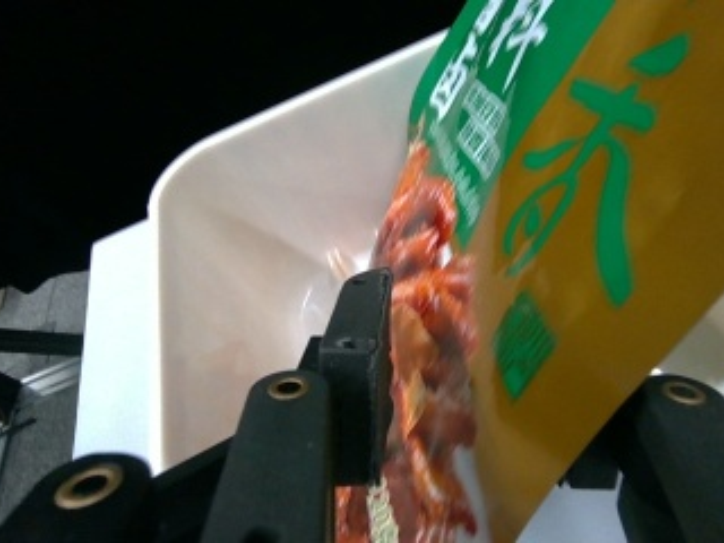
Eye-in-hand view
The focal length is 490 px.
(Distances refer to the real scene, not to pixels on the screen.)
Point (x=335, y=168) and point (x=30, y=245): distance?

Roughly 1185 mm in a straight line.

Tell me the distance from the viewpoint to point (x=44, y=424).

About 1196 mm.

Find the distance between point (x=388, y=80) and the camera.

I'd say 182 mm.

